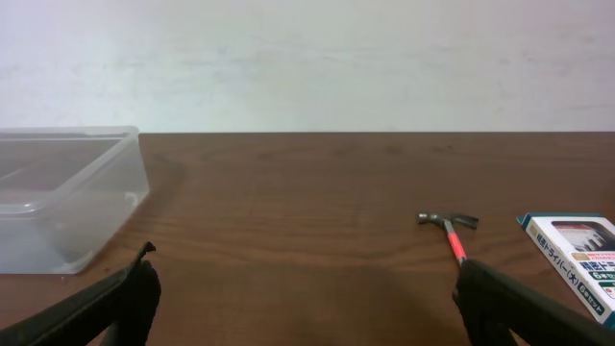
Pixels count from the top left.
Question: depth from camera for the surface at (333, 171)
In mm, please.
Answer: 491 millimetres.

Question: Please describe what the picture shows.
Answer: The picture shows a dark brown wooden surface against a pale wall, with a translucent plastic container on the left, a small hammer and a white box with blue-green edges on the right, and dark gripper fingers at the lower edges.

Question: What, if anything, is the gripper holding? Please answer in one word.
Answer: Nothing

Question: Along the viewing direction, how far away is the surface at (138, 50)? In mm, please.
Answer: 568 millimetres.

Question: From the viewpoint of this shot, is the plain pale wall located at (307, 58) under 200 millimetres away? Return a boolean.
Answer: False

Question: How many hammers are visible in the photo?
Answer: There is one hammer visible in the photo.

